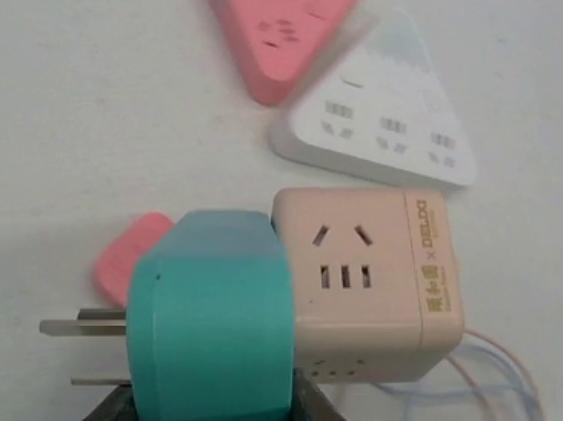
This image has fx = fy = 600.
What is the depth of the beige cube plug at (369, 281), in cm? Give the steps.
True span: about 6.3 cm
Endpoints: (357, 189), (383, 379)
Span in pixels = sqrt((383 - 357)^2 + (379 - 189)^2) = 192 px
Depth = focal length * true span / span in pixels = 600 * 6.3 / 192 = 19.7 cm
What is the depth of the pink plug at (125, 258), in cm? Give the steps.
True span: about 5.3 cm
Endpoints: (104, 294), (152, 212)
Span in pixels = sqrt((152 - 104)^2 + (294 - 212)^2) = 95 px
Depth = focal length * true span / span in pixels = 600 * 5.3 / 95 = 33.5 cm
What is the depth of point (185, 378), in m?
0.11
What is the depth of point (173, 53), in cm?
38.7
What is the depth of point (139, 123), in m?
0.36
